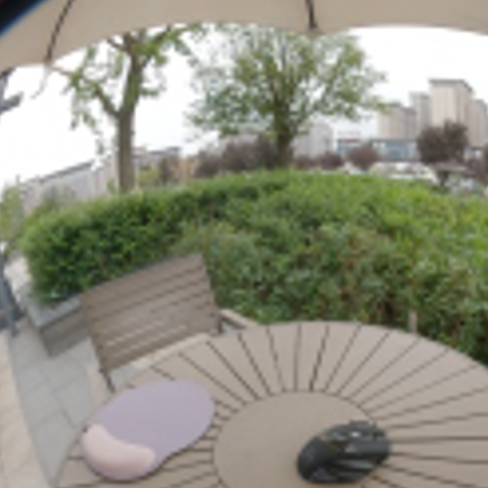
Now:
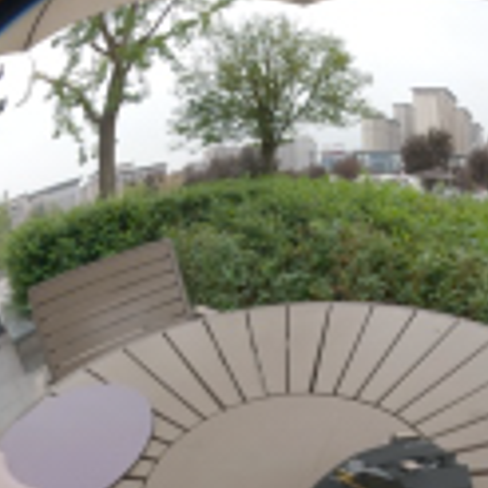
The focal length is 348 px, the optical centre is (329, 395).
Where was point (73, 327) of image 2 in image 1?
[120, 326]
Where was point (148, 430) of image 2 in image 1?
[212, 409]
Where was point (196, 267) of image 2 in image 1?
[215, 263]
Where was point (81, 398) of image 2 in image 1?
[157, 389]
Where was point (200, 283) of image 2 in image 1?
[219, 277]
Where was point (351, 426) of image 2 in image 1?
[332, 411]
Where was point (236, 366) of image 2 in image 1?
[264, 371]
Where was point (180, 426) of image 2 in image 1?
[230, 408]
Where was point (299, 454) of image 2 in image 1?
[302, 425]
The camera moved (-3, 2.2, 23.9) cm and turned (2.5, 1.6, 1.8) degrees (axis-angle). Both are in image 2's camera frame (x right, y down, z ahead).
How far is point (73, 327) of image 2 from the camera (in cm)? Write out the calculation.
Match in image 1: (120, 326)
Lens distortion: too large to triangulate
Depth ~ 75.2 cm
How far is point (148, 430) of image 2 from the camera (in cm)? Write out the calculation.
Match in image 1: (212, 409)
Lens distortion: too large to triangulate
Depth ~ 30.9 cm
